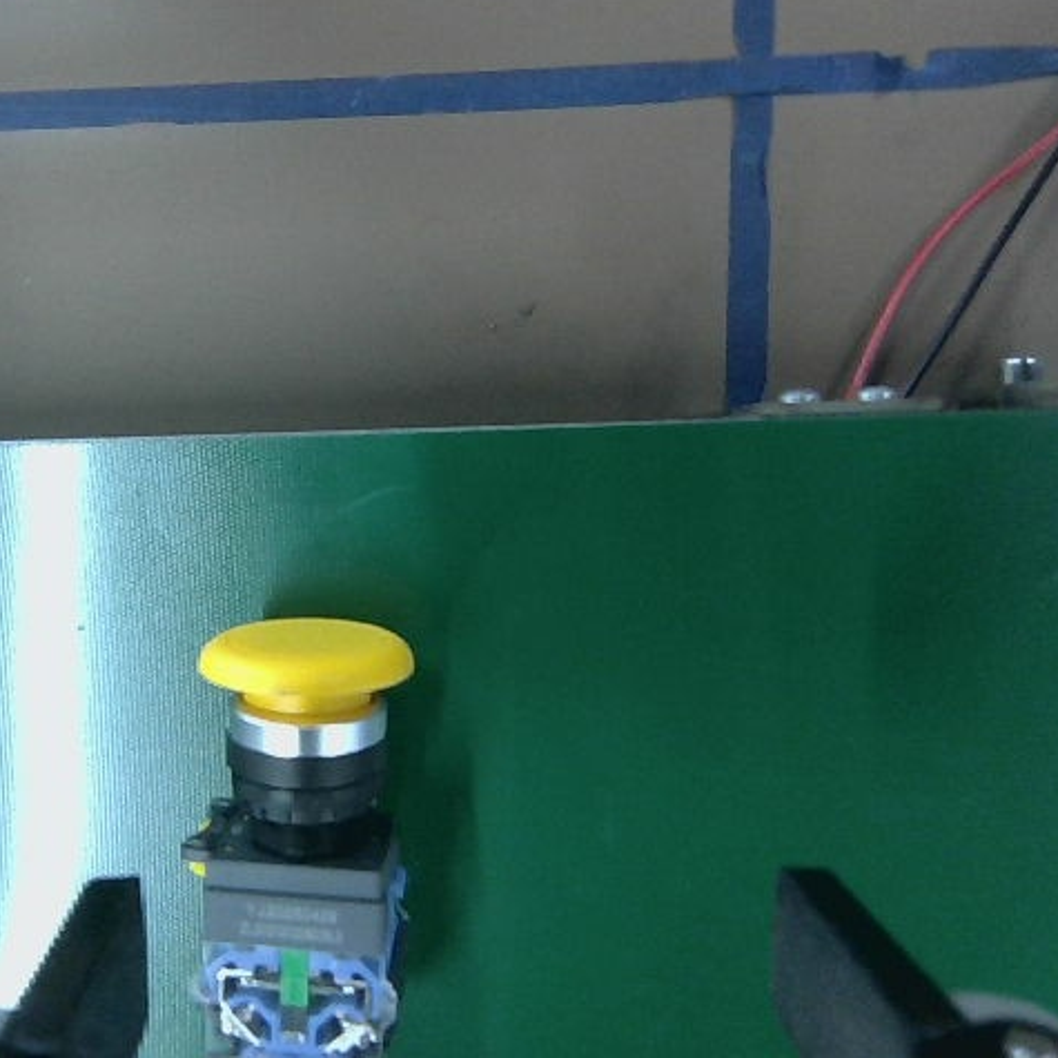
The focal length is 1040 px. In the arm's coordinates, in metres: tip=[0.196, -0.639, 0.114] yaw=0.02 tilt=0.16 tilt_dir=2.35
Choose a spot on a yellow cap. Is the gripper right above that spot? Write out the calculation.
Yellow cap: at (295, 669)
Spot straight below the gripper: (462, 808)
Error right in the picture ≈ -0.028 m
Error up in the picture ≈ 0.032 m
Picture right, in the arm's axes = (cos(yaw), sin(yaw)) = (cos(0.02), sin(0.02)) = (1.000, 0.020)
Picture up, in the arm's axes = (-sin(yaw), cos(yaw)) = (-0.020, 1.000)
Move = error right * picture right + error up * picture up = -0.028 * (1.000, 0.020) + 0.032 * (-0.020, 1.000) = (-0.029, 0.031) m
New position = tip + move = (0.196, -0.639) + (-0.029, 0.031) = (0.167, -0.608) m
Distance to move = sqrt((-0.029)^2 + 0.031^2) = 0.042 m
Lined up (within 0.02 m)? 0.042 >= 0.02, so no
